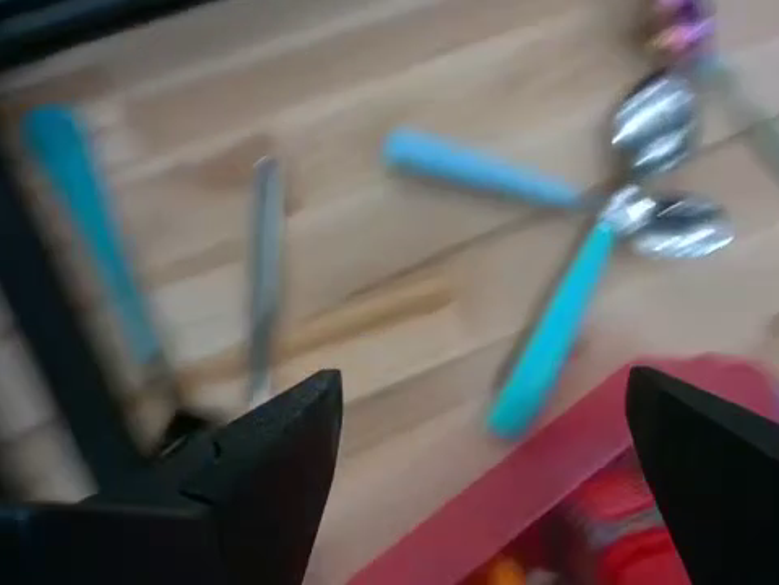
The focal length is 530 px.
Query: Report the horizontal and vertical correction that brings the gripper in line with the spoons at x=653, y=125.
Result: right 89 millimetres, up 47 millimetres
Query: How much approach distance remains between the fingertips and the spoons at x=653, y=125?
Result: 161 millimetres
